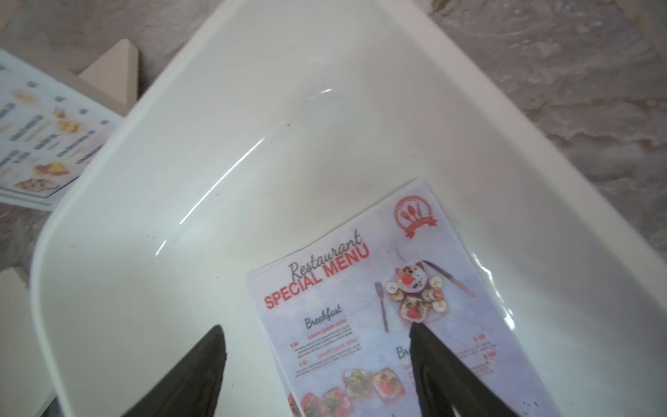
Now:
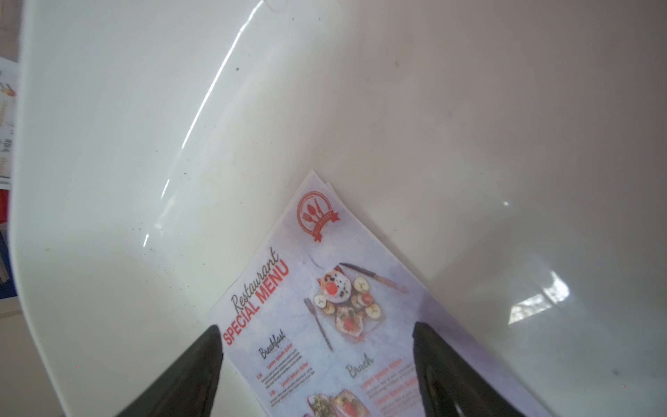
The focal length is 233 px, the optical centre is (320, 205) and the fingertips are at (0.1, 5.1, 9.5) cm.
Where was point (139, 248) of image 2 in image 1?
[154, 254]
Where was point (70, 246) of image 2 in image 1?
[95, 247]
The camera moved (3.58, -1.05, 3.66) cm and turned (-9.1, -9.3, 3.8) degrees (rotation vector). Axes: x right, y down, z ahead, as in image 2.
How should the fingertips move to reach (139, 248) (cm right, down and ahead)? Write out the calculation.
Match in image 1: (154, 254)
Lens distortion: small
With the camera's turn undone = (154, 254) rotated by (9.1, 9.3, -3.8) degrees = (210, 222)
Shift in x = 210 - 139 = 71 px
Pixels from centre = 210 - 320 = -110 px
Depth = (focal length * move right - pixels from centre * move ahead) / shift = (233 * 3.58 - (-110) * 3.66) / 71 = (834.14 - (-402.6)) / 71 = 1236.74 / 71 = 17.4 cm
Right of the camera ≈ -13.4 cm
Down from the camera ≈ 3.0 cm
Offset = (right, down, depth) - fingertips = (-13.4, 3.0, 17.4) - (0.1, 5.1, 9.5) = (-13.5, -2.1, 7.9) cm
Between the fingers? no
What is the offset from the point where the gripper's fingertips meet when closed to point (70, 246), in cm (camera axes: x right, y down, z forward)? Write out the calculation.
Match in image 1: (95, 247)
Lens distortion: small
With the camera's turn undone = (95, 247) rotated by (9.1, 9.3, -3.8) degrees = (163, 218)
Shift in x = 163 - 70 = 93 px
Pixels from centre = 163 - 320 = -157 px
Depth = (focal length * move right - pixels from centre * move ahead) / shift = (233 * 3.58 - (-157) * 3.66) / 93 = (834.14 - (-574.62)) / 93 = 1408.76 / 93 = 15.1 cm
Right of the camera ≈ -16.2 cm
Down from the camera ≈ 2.5 cm
Offset = (right, down, depth) - fingertips = (-16.2, 2.5, 15.1) - (0.1, 5.1, 9.5) = (-16.3, -2.6, 5.6) cm
Between the fingers? no
